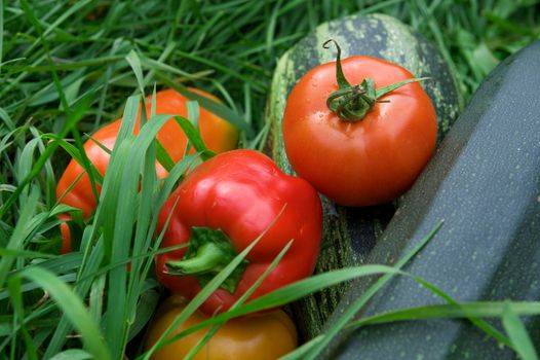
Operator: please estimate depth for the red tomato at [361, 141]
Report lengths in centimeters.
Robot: ~52.1 centimetres
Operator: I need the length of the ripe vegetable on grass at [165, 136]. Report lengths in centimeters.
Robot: ~10.3 centimetres
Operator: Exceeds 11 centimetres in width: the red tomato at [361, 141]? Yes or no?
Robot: no
